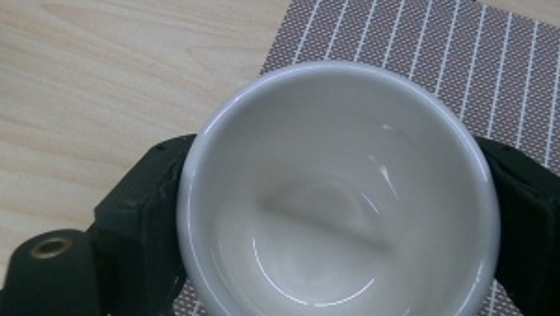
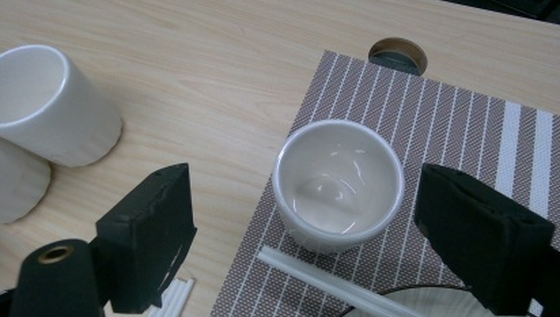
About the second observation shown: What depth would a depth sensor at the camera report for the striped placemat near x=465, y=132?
22.6 centimetres.
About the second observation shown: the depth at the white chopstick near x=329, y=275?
15.6 centimetres.
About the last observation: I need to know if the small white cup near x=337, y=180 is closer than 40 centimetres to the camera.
Yes.
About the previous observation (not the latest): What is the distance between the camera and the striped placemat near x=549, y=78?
17.7 centimetres.
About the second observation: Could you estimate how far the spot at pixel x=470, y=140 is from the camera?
22.3 centimetres.
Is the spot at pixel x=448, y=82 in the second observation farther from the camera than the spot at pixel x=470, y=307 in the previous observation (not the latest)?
Yes.
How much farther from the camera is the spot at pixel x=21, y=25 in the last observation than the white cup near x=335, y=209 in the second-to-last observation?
19.3 centimetres.
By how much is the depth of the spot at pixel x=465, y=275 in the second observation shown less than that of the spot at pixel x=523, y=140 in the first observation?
9.1 centimetres.
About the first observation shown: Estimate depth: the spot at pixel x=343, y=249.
9.9 centimetres.
